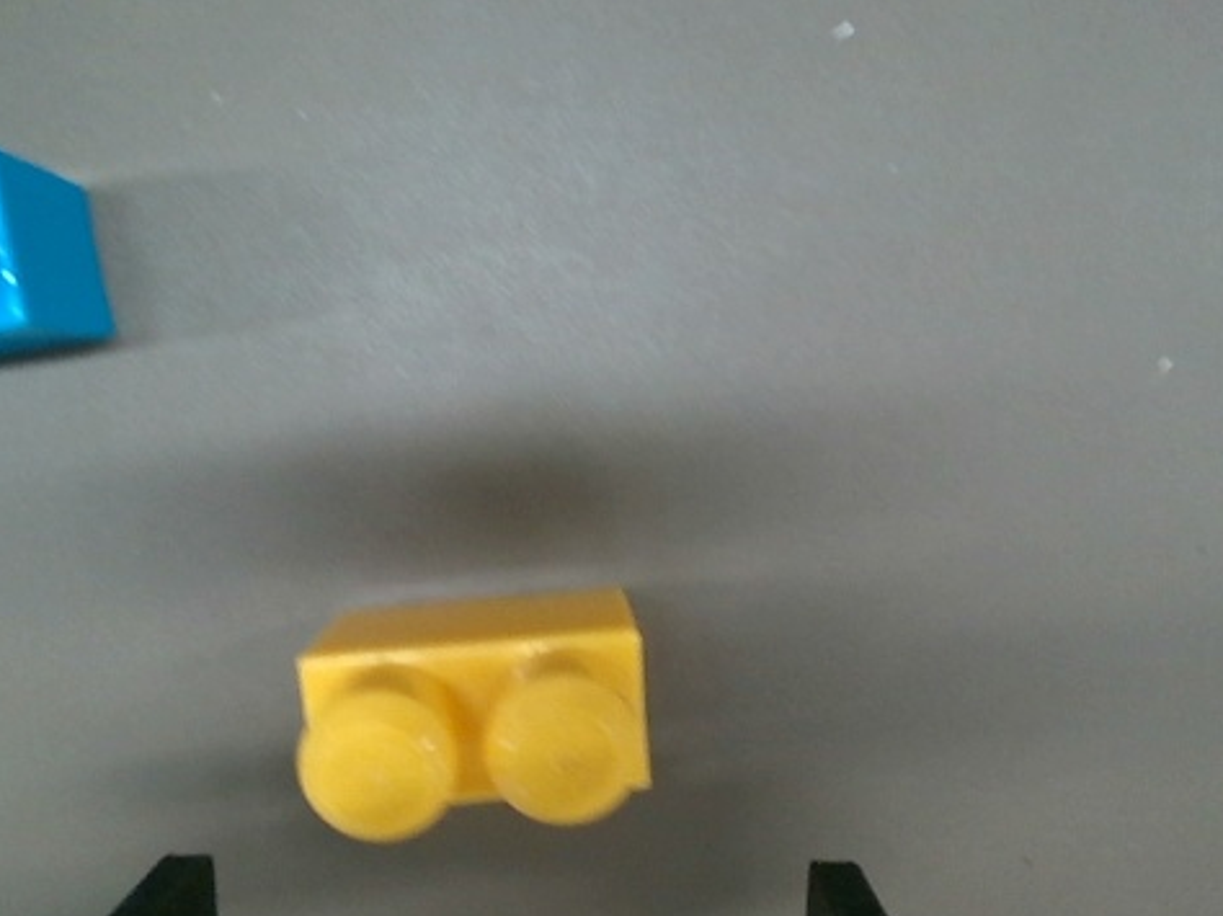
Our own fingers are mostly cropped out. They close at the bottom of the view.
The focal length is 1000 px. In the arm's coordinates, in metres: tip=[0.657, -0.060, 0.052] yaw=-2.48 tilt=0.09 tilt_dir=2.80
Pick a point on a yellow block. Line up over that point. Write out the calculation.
Yellow block: pixel (457, 700)
Going straight down, the gripper lands at: (519, 742)
Error right in the image ≈ -0.010 m
Error up in the image ≈ 0.023 m
Image right, in the arm's axes = (cos(yaw), sin(yaw)) = (cos(-2.48), sin(-2.48)) = (-0.789, -0.614)
Image up, in the arm's axes = (-sin(yaw), cos(yaw)) = (0.614, -0.789)
Move = error right · image right + error up · image up = -0.010 · (-0.789, -0.614) + 0.023 · (0.614, -0.789) = (0.022, -0.012) m
Target = tip + move = (0.657, -0.060) + (0.022, -0.012) = (0.679, -0.072) m
Distance to move = √(0.022² + (-0.012)²) = 0.025 m
Already lined up (within 0.02 m)? 0.025 ≥ 0.02, so no
